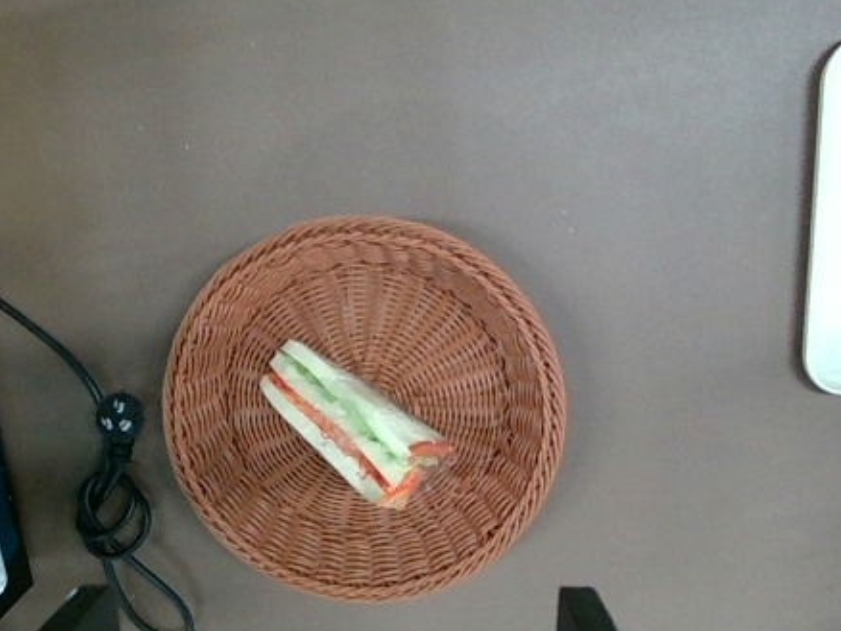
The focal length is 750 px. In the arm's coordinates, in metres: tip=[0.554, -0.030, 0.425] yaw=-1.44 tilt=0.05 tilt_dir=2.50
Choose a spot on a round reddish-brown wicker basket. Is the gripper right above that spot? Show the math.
Round reddish-brown wicker basket: pixel (388, 296)
Where the gripper would land: (398, 321)
Offset right in the picture ~ -0.007 m
Offset up in the picture ~ 0.019 m
Picture right, in the arm's axes = (cos(yaw), sin(yaw)) = (cos(-1.44), sin(-1.44)) = (0.130, -0.991)
Picture up, in the arm's axes = (-sin(yaw), cos(yaw)) = (0.991, 0.130)
Move = offset right * picture right + offset up * picture up = -0.007 * (0.130, -0.991) + 0.019 * (0.991, 0.130) = (0.018, 0.009) m
New position = tip + move = (0.554, -0.030) + (0.018, 0.009) = (0.572, -0.021) m
Distance to move = sqrt(0.018**2 + 0.009**2) = 0.02012 m
Lined up (within 0.02 m)? 0.02012 >= 0.02, so no
